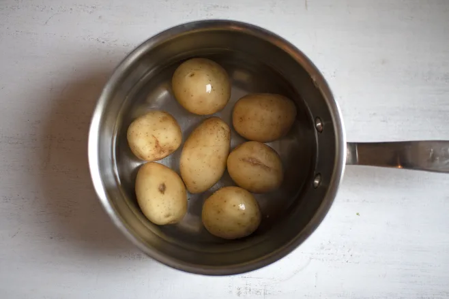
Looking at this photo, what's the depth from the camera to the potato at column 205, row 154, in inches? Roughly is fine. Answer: Approximately 17in.
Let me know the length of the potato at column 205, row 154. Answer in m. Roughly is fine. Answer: Approximately 0.06m.
